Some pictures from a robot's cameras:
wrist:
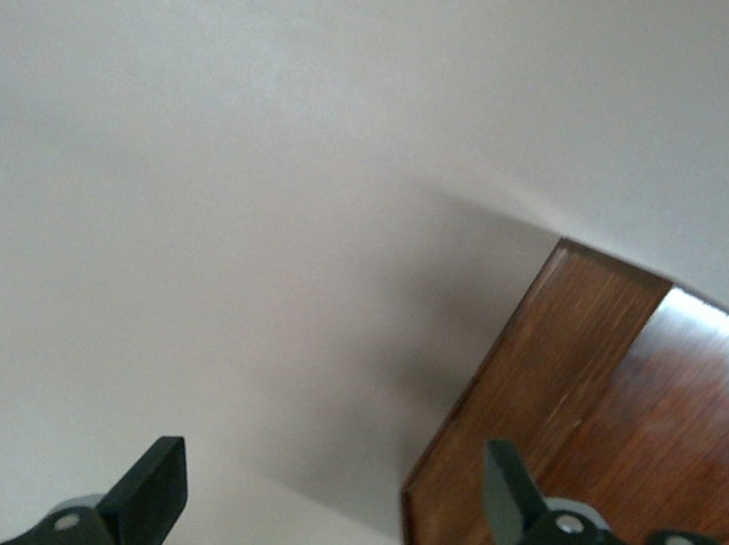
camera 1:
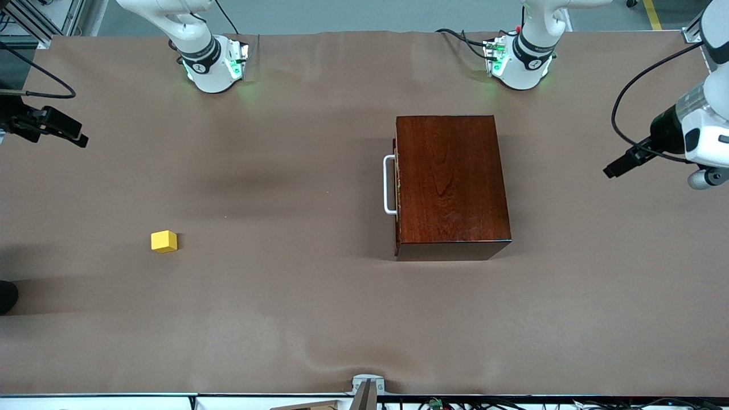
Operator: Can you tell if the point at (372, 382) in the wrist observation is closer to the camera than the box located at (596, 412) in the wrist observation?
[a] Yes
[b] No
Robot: b
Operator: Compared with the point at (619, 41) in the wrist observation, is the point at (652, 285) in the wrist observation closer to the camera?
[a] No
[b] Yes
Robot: b
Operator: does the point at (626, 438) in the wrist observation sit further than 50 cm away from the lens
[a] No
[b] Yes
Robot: a
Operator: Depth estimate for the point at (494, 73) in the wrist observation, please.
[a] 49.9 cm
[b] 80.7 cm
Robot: a
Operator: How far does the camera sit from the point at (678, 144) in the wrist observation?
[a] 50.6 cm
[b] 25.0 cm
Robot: a
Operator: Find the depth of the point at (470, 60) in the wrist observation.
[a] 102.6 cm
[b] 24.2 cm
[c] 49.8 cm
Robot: c
